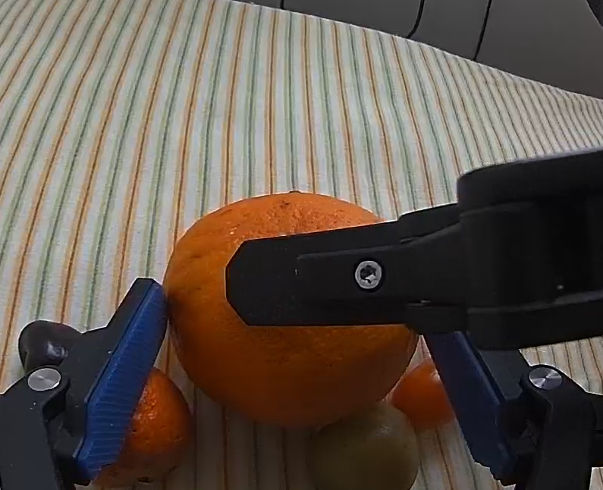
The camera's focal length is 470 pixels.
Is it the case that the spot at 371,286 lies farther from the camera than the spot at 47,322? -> No.
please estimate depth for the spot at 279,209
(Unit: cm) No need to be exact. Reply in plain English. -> It's 12 centimeters away.
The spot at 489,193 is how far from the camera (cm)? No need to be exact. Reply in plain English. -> Around 5 centimeters.
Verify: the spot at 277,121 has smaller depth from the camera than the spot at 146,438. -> No.
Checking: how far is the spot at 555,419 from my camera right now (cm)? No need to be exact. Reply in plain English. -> Estimated at 7 centimeters.
